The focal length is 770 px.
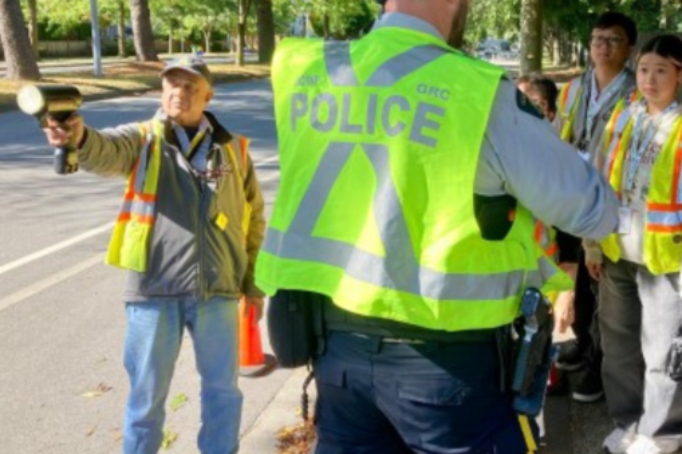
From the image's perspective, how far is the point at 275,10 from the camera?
161 feet

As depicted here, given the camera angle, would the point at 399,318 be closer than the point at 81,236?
Yes

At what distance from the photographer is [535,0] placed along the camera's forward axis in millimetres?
14695

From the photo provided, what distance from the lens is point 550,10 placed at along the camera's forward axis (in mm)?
21211

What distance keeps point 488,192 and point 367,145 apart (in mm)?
311

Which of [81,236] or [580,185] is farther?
[81,236]

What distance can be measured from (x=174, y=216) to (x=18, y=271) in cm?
428

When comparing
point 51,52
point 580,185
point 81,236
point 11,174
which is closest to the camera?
point 580,185

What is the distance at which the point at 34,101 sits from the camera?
8.85 ft

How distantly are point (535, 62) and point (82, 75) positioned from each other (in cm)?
1852

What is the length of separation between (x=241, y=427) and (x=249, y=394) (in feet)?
1.29

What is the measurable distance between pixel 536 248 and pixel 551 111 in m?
3.67

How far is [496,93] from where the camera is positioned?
5.84 ft

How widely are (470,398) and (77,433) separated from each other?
2886 millimetres

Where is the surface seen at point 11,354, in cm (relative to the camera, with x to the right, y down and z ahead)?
(-203, 78, 525)

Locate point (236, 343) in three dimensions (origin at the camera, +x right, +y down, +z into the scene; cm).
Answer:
(-44, 50, 350)

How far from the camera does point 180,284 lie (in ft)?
10.9

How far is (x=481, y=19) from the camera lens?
92.3 ft

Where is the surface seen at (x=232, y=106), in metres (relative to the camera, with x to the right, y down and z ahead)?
(-2.96, -3.37, 21.96)

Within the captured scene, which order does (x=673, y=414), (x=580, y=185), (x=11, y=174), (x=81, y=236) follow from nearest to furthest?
(x=580, y=185) → (x=673, y=414) → (x=81, y=236) → (x=11, y=174)

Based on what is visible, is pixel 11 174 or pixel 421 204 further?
pixel 11 174

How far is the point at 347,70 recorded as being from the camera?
1.91 metres

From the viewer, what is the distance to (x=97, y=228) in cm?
863
